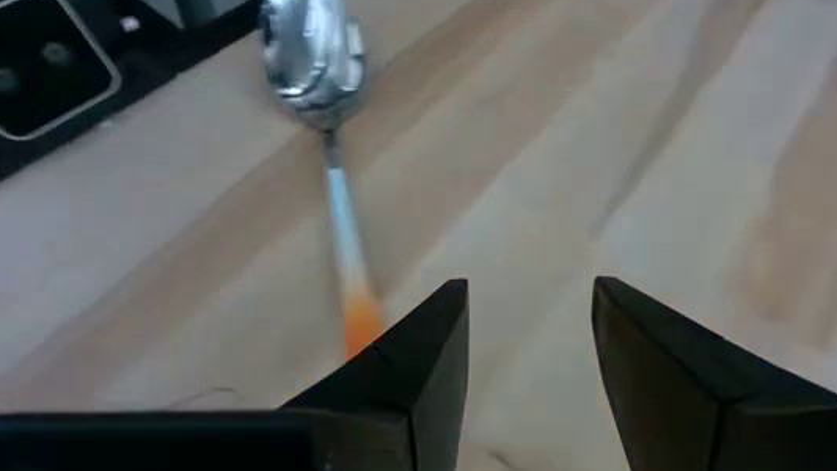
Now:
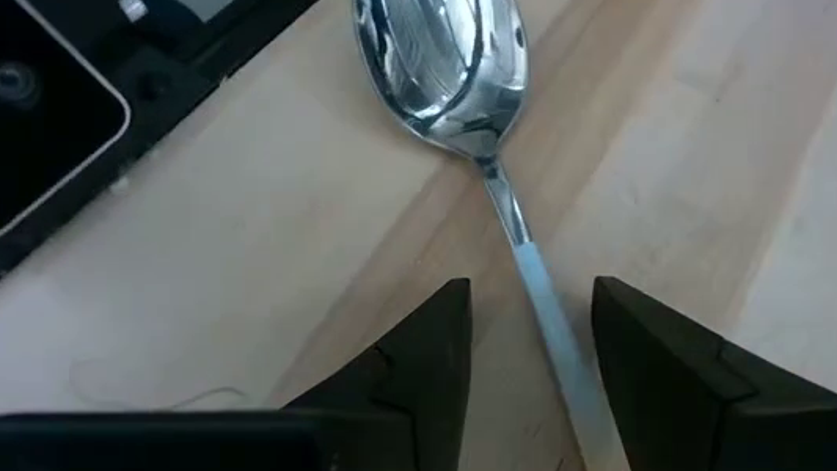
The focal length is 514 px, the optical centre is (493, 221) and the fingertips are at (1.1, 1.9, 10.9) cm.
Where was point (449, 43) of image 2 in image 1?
[309, 53]
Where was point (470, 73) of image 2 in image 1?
[319, 73]
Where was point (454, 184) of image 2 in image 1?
[306, 145]
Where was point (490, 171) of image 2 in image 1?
[328, 138]
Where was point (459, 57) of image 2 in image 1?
[312, 60]
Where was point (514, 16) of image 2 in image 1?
[355, 45]
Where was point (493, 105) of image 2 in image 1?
[331, 96]
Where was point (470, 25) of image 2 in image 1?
[323, 44]
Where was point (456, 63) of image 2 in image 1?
[309, 64]
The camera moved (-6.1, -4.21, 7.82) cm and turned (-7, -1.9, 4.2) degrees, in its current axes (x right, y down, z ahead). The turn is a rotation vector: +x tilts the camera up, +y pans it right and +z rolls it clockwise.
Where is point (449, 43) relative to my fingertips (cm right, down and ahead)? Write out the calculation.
Match in image 1: (309, 53)
Lens distortion: small
Without the rotation = (309, 53) rotated by (7, 1.9, -4.2) degrees = (305, -3)
Disparity in x = 305 - 449 = -144 px
Pixels from centre = 305 - 493 = -188 px
Depth = (focal length * move right - pixels from centre * move ahead) / disparity = (514 * (-6.1) - (-188) * 7.82) / (-144) = (-3135.4 - (-1470.16)) / (-144) = -1665.24 / (-144) = 11.6 cm
Right of the camera = (x - centre x) * depth / focal length = (449 - 493) * 11.6 / 514 = -1.0 cm
Down from the camera = (y - centre y) * depth / focal length = (43 - 221) * 11.6 / 514 = -4.0 cm
From the fingertips = (right, down, depth) - fingertips = (-1.0, -4.0, 11.6) - (1.1, 1.9, 10.9) = (-2.1, -5.9, 0.7) cm
Between the fingers? no
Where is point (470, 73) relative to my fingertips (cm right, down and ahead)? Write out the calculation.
Match in image 1: (319, 73)
Lens distortion: small
Without the rotation = (319, 73) rotated by (7, 1.9, -4.2) degrees = (318, 18)
Disparity in x = 318 - 470 = -152 px
Pixels from centre = 318 - 493 = -175 px
Depth = (focal length * move right - pixels from centre * move ahead) / disparity = (514 * (-6.1) - (-175) * 7.82) / (-152) = (-3135.4 - (-1368.5)) / (-152) = -1766.9 / (-152) = 11.6 cm
Right of the camera = (x - centre x) * depth / focal length = (470 - 493) * 11.6 / 514 = -0.5 cm
Down from the camera = (y - centre y) * depth / focal length = (73 - 221) * 11.6 / 514 = -3.3 cm
From the fingertips = (right, down, depth) - fingertips = (-0.5, -3.3, 11.6) - (1.1, 1.9, 10.9) = (-1.6, -5.2, 0.7) cm
Between the fingers? no
